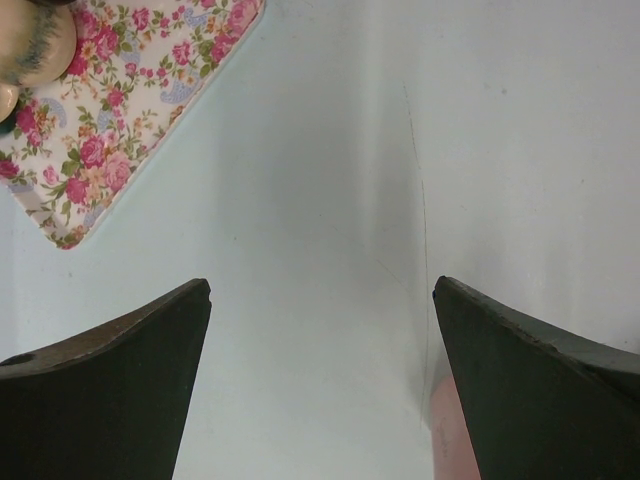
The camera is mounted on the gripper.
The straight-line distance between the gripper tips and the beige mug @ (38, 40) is 0.333 metres.
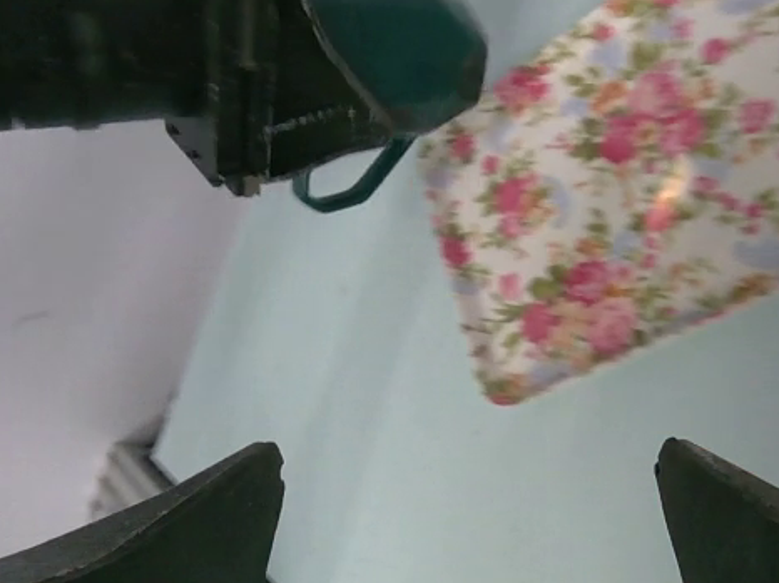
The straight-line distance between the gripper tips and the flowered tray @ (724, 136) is 0.293 metres.
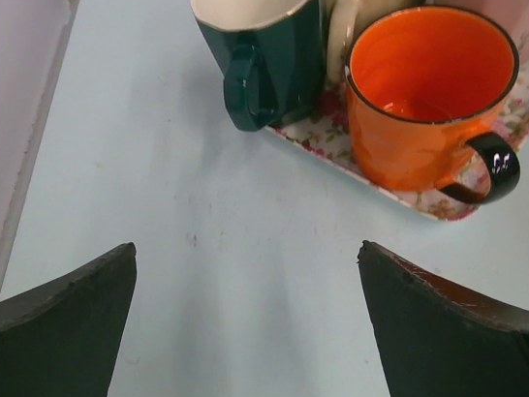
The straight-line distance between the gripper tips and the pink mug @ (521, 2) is 0.222 metres.
